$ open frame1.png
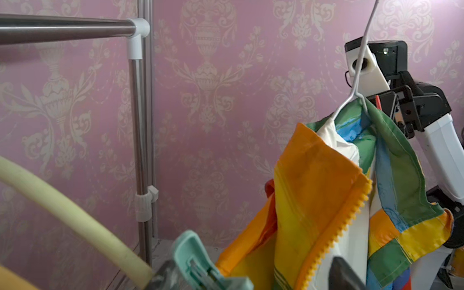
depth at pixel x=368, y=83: 39cm
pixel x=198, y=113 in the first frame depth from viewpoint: 92cm
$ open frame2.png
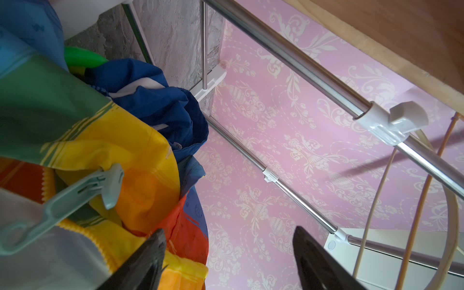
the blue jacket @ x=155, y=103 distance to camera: 24cm
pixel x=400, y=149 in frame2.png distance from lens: 20cm
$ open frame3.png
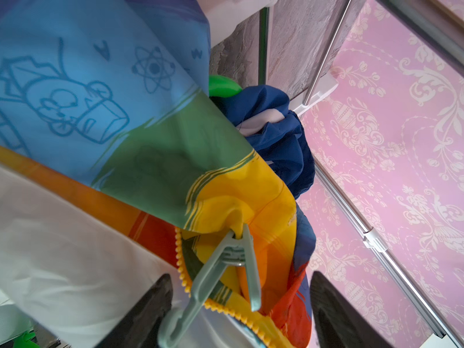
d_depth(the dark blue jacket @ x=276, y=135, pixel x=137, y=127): 11cm
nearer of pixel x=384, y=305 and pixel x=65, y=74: pixel x=65, y=74
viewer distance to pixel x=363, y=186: 72cm
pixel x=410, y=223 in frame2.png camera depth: 59cm
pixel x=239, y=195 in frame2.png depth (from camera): 92cm
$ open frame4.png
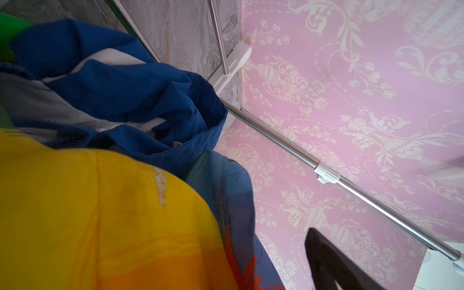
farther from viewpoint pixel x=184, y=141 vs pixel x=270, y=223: pixel x=270, y=223
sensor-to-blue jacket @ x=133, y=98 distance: 17cm
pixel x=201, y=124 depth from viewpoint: 23cm
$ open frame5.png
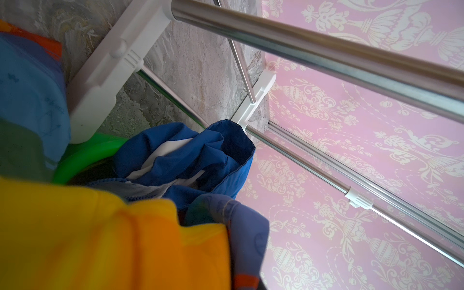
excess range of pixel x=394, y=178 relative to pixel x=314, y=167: 17cm
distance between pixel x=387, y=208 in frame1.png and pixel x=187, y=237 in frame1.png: 33cm
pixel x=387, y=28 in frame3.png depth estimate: 39cm
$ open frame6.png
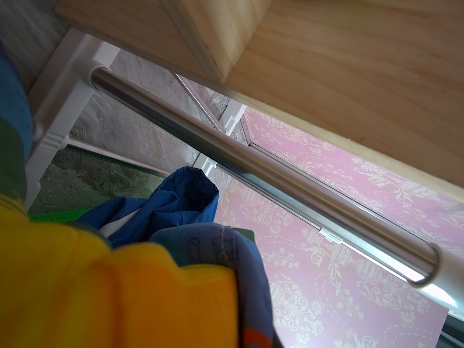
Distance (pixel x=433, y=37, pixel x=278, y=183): 10cm
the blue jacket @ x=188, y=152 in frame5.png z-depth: 22cm
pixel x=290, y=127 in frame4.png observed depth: 76cm
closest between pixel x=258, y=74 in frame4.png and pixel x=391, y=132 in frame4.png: pixel x=391, y=132 in frame4.png
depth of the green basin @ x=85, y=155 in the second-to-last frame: 16cm
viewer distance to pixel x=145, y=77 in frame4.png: 17cm
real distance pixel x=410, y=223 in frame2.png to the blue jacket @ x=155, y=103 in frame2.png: 90cm
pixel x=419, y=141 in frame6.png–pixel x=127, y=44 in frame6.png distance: 20cm
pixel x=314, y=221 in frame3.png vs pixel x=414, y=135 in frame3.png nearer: pixel x=414, y=135 in frame3.png
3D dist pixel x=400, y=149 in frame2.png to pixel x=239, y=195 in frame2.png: 79cm
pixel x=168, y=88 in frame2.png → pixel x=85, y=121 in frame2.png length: 14cm
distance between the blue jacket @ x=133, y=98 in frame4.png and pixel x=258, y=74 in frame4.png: 55cm
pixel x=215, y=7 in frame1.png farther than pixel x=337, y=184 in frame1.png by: 62cm
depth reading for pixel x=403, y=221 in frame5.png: 35cm
